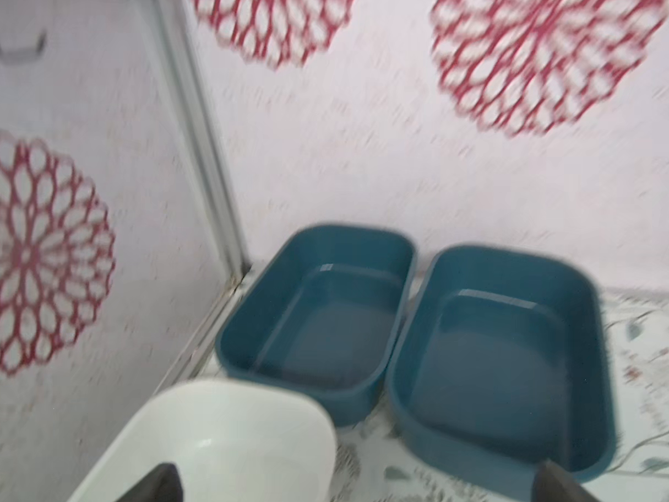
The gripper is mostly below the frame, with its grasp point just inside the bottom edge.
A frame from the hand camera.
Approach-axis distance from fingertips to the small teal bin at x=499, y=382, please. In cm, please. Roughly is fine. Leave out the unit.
21
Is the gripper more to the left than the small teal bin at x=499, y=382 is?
yes
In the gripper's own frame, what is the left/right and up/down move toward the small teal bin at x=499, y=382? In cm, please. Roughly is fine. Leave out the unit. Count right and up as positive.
(13, -16)
